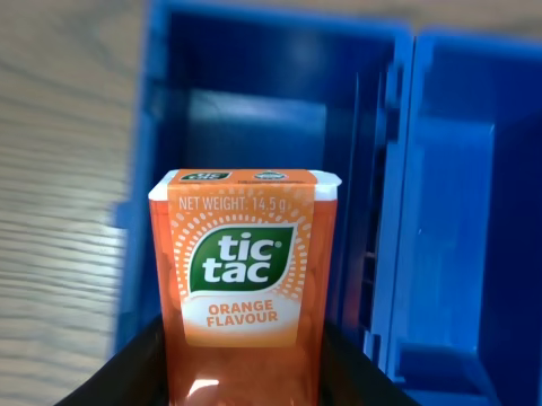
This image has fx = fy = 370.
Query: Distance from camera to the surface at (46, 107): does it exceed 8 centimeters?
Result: yes
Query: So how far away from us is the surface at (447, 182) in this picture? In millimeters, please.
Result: The camera is 228 millimeters from the surface at (447, 182).
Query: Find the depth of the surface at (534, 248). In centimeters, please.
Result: 19.8 centimeters, roughly.
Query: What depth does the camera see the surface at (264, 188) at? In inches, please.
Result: Roughly 2.8 inches.
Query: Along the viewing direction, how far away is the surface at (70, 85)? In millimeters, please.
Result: 200 millimeters.
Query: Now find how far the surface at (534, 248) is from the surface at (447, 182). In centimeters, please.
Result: Looks like 5.5 centimeters.
